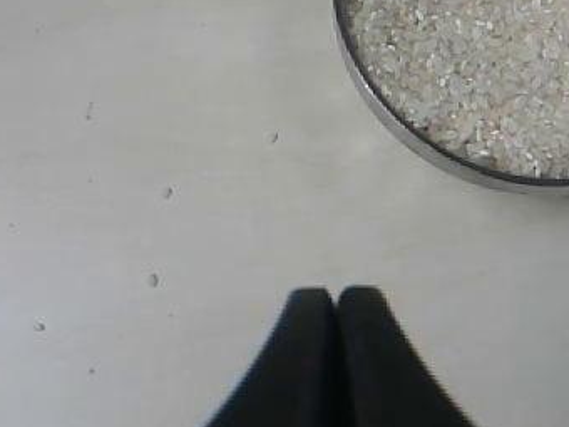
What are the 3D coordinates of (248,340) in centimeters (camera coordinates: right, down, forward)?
(-1.3, 4.6, 31.0)

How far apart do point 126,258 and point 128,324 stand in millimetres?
24

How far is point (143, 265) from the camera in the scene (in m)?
0.317

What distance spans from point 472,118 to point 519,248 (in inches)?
2.90

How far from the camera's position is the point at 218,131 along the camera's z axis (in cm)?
32.7

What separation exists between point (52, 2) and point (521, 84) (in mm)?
194

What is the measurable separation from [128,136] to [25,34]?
6.2cm

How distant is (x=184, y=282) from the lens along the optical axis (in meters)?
0.315

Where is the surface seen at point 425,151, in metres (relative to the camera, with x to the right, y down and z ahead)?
(0.045, -0.019, 0.258)

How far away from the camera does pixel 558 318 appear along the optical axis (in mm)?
307

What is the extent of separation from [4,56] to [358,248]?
0.163 metres

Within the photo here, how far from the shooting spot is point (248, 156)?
32.4 cm

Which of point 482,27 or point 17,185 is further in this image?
point 17,185

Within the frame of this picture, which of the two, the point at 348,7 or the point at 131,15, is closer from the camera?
the point at 348,7

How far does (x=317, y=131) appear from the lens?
1.066 ft

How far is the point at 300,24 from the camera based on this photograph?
0.334 meters

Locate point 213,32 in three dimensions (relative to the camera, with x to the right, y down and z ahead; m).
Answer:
(-0.029, -0.074, 0.335)

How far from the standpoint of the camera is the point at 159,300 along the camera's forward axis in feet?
1.030

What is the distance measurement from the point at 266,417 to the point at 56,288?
24.7cm

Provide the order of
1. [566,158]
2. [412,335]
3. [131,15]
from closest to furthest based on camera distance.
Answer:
[566,158], [412,335], [131,15]

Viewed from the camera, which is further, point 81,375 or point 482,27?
point 81,375

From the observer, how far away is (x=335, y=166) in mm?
322

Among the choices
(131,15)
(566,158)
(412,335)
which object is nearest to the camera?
(566,158)
